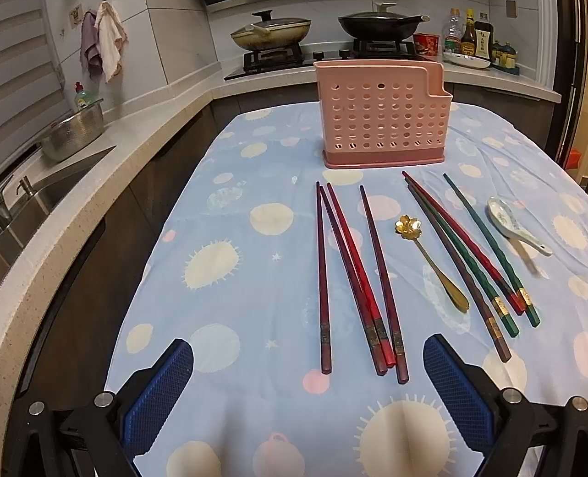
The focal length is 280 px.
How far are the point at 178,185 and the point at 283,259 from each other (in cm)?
47.5

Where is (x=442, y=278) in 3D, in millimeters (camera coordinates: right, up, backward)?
(132, -35, -226)

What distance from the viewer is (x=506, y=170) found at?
0.342 meters

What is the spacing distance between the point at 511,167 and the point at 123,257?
0.669 m

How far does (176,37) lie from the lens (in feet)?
2.573

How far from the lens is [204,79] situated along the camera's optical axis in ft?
3.353

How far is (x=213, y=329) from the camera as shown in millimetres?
224

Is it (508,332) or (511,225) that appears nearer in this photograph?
(508,332)

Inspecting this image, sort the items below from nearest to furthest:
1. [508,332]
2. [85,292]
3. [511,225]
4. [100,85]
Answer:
[508,332]
[511,225]
[85,292]
[100,85]

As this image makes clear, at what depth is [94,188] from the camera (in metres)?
0.361

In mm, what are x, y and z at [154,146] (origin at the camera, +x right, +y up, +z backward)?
(-291, 194, -515)

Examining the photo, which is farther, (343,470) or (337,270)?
(337,270)

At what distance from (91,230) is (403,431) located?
44.5 cm

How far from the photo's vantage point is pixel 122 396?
65mm

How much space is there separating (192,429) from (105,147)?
665mm

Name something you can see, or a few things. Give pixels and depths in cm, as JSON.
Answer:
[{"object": "gold flower-headed spoon", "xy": [431, 258], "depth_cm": 24.5}, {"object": "pink perforated holder", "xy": [381, 116], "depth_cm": 33.1}]

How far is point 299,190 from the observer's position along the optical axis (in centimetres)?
35.3

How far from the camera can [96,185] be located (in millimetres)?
367
